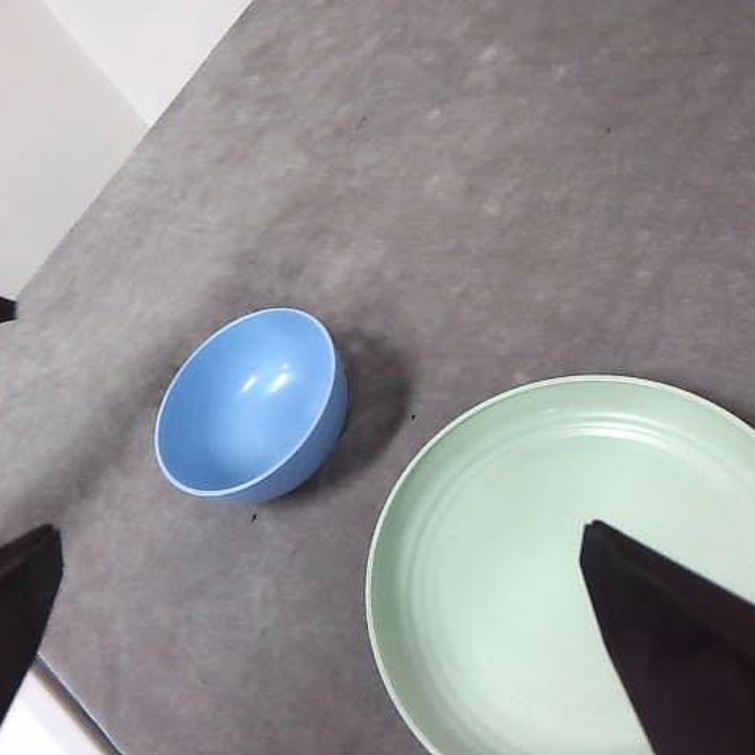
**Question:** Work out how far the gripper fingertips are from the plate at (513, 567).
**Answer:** roughly 25.5 centimeters

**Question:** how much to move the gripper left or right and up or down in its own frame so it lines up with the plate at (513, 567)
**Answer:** 9.5 centimeters right, 14.3 centimeters down

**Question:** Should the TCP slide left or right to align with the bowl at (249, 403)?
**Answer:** left

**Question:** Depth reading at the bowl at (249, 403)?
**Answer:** roughly 50.3 centimeters

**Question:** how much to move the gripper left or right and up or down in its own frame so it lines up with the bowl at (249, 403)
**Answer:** 5.1 centimeters left, 12.9 centimeters down

